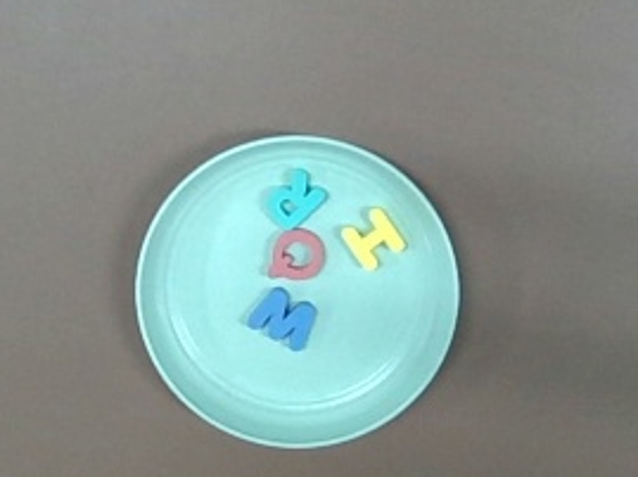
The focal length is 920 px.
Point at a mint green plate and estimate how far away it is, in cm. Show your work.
Pixel: (373, 350)
Endpoints: (184, 180), (409, 405)
Apparent span = sqrt((409 - 184)^2 + (405 - 180)^2) = 318 px
Real span ≈ 19.9 cm
Depth = focal length * real span / apparent span = 920 * 19.9 / 318 = 57.6 cm
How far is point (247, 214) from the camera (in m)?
0.58
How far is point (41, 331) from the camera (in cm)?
59.6
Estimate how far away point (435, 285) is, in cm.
57.9
